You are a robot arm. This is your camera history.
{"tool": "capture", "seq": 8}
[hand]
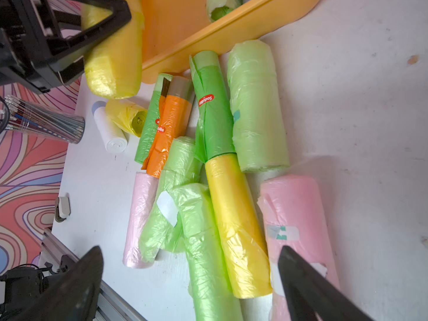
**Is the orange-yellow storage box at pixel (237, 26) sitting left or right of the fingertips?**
right

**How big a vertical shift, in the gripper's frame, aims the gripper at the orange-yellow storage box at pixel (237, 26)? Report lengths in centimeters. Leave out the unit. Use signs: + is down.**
-10.0

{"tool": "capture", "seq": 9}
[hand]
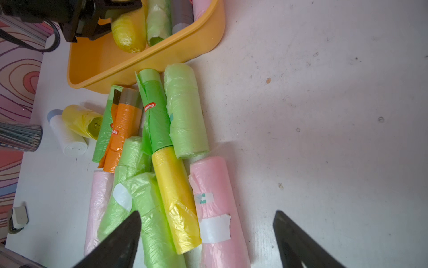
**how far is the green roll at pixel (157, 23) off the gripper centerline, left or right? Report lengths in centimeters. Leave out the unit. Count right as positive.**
-8.7

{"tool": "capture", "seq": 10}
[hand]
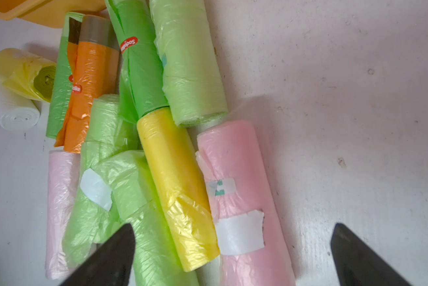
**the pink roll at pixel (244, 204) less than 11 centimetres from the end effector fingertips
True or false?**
True

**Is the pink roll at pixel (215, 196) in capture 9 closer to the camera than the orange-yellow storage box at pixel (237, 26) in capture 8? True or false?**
True

